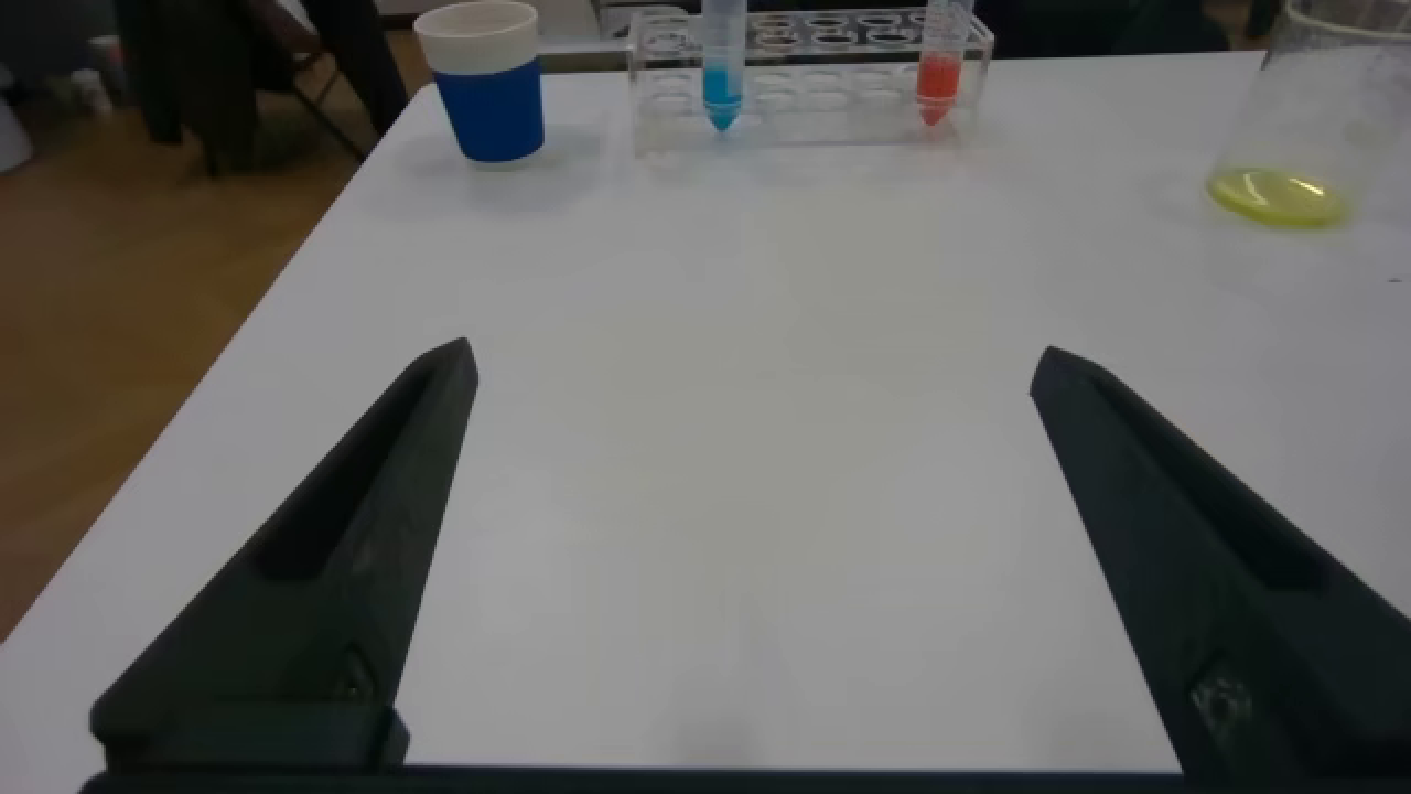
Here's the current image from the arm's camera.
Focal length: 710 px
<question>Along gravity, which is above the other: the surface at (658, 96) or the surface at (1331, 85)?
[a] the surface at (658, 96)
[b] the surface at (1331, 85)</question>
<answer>[b] the surface at (1331, 85)</answer>
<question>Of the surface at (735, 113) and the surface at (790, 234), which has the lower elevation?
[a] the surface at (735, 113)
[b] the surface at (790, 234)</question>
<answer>[b] the surface at (790, 234)</answer>
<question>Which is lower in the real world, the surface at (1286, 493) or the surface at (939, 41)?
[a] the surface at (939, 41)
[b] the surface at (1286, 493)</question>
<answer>[b] the surface at (1286, 493)</answer>
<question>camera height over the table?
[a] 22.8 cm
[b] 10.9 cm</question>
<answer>[a] 22.8 cm</answer>
